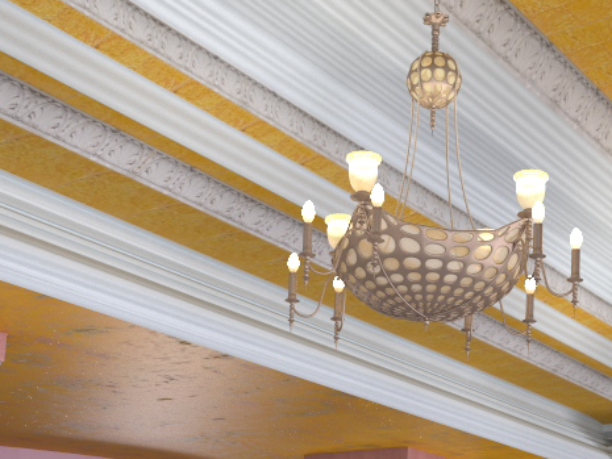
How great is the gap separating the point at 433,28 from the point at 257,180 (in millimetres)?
1555

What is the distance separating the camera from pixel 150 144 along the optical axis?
5255 millimetres

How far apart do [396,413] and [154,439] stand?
2.37 metres

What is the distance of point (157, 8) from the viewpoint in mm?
4990

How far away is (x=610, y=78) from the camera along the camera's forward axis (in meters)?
6.56

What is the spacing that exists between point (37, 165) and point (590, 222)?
11.9 feet

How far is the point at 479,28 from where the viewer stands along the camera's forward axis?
19.2 feet

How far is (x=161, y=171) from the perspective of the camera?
17.8 ft

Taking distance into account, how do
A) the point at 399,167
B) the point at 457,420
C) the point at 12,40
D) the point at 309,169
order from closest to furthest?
the point at 12,40, the point at 309,169, the point at 399,167, the point at 457,420

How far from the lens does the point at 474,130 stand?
618cm

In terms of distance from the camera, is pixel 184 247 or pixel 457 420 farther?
pixel 457 420

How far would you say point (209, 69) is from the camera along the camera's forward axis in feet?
17.1

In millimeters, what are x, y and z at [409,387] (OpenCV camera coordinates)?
(672, 1018, 7261)

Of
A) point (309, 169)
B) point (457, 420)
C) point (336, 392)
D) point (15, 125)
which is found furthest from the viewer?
point (457, 420)

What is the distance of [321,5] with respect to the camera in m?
5.19

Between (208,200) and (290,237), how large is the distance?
606 mm

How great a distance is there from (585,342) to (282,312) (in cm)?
268

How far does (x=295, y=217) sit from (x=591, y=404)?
4.48 m

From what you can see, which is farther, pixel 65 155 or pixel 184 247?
pixel 184 247

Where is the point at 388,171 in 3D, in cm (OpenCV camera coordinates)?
(45, -30, 622)

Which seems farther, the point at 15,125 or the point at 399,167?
the point at 399,167

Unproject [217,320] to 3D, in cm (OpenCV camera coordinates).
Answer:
(-46, 48, 596)

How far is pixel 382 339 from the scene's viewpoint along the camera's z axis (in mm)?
7615
